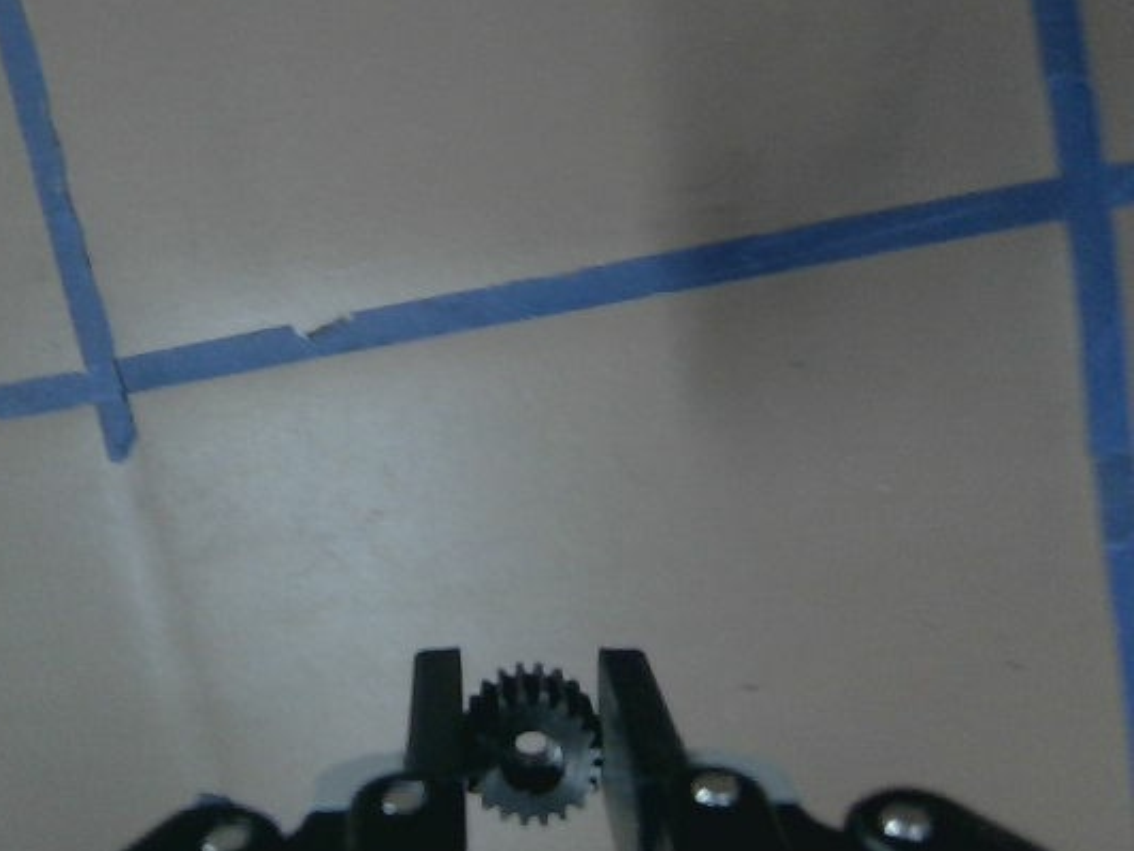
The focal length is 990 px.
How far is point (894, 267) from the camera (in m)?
0.236
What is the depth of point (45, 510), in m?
0.278
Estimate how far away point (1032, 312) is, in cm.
23.3
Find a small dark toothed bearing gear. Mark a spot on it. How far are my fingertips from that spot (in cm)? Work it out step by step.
Where the fingertips would meet: at (529, 711), depth ≈ 16.0 cm
Small dark toothed bearing gear: at (529, 717), depth ≈ 13.6 cm
Ahead = object depth - fingertip depth = 13.6 - 16.0 = -2.4 cm
Right of the fingertips ≈ -0.2 cm
Down from the fingertips ≈ -0.8 cm
Total distance = sqrt(ahead^2 + right^2 + down^2) = sqrt((-2.4)^2 + (-0.2)^2 + (-0.8)^2) = 2.5 cm
